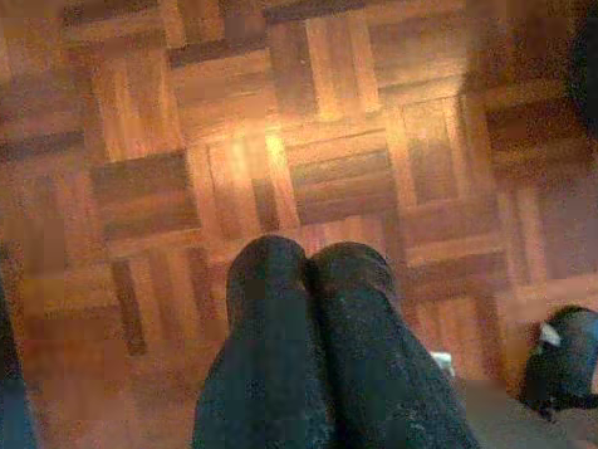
### Depth of point 187,135 from the viewer?
About 610 mm.

### Looking at this photo, what's the depth of point 49,330?
About 609 mm.

### distance camera point 552,62
About 629 mm.

### How much is the distance from point 548,118 to point 91,377?
About 652 mm.

### How far back from the lens is point 548,118?
About 632 mm.

